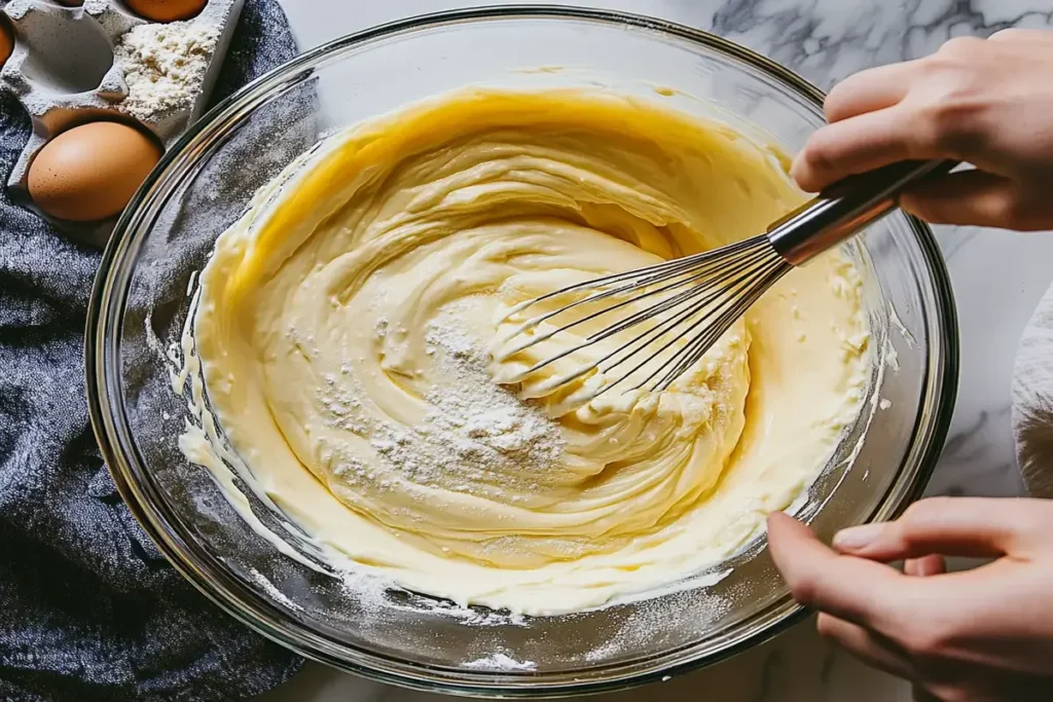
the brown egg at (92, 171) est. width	3.8 cm
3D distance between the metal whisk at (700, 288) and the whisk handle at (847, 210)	8.1 cm
